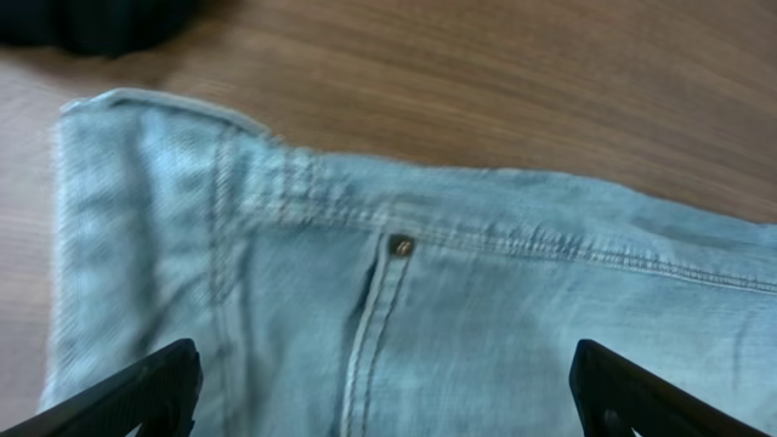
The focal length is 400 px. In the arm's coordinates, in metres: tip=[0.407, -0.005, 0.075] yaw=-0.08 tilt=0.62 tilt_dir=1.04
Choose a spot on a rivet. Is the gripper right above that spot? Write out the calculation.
Rivet: pixel (398, 247)
Where the gripper would land: (328, 311)
Offset right in the image ≈ 0.033 m
Offset up in the image ≈ 0.029 m
Image right, in the arm's axes = (cos(yaw), sin(yaw)) = (cos(-0.08), sin(-0.08)) = (0.997, -0.080)
Image up, in the arm's axes = (-sin(yaw), cos(yaw)) = (0.080, 0.997)
Move = offset right × image right + offset up × image up = 0.033 × (0.997, -0.080) + 0.029 × (0.080, 0.997) = (0.035, 0.026) m
Target = tip + move = (0.407, -0.005) + (0.035, 0.026) = (0.442, 0.021) m
Length of the move = √(0.035² + 0.026²) = 0.044 m
Lined up (within 0.02 m)? 0.044 ≥ 0.02, so no
